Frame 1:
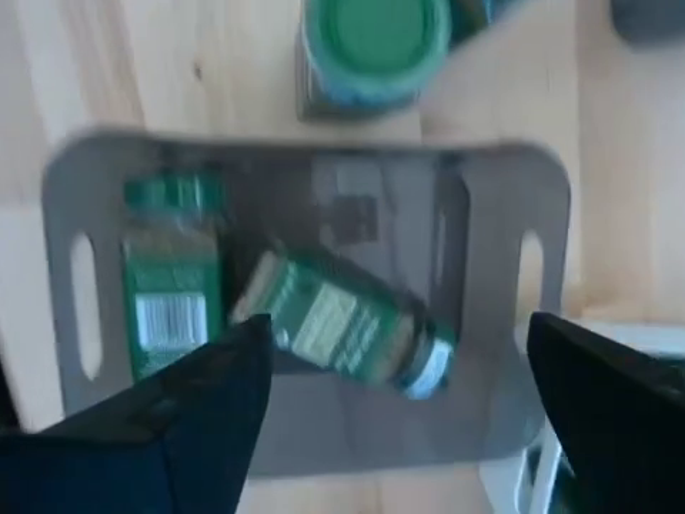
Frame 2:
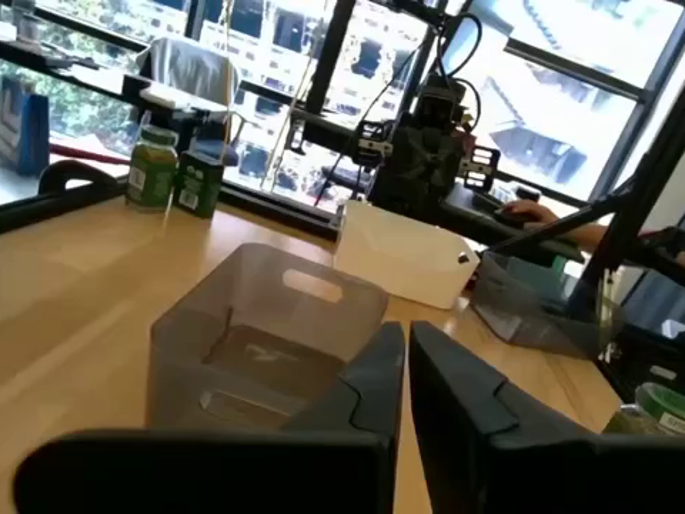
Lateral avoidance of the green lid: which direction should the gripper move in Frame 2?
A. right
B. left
B
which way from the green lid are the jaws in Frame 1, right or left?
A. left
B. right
B
